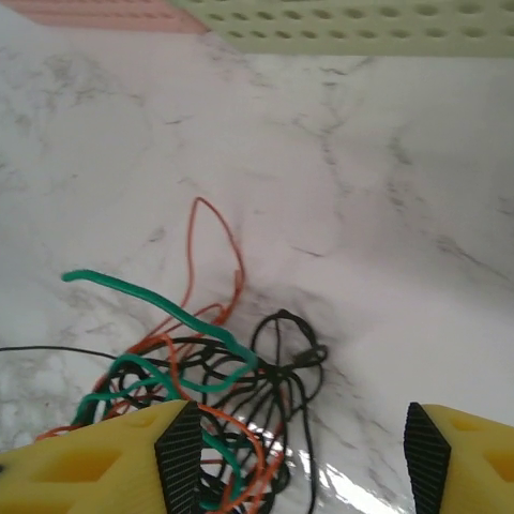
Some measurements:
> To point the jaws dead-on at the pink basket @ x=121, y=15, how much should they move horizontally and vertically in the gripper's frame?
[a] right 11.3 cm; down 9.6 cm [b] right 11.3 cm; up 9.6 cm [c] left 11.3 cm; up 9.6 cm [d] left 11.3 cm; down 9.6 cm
[c]
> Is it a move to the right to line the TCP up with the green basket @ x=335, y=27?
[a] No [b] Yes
[b]
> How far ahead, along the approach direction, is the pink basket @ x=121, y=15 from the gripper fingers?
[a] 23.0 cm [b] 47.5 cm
[a]
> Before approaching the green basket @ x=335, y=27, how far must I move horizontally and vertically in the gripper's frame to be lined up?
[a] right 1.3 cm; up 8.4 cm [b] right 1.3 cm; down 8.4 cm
[a]
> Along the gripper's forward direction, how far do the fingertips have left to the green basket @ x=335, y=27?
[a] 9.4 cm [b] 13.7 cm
[b]
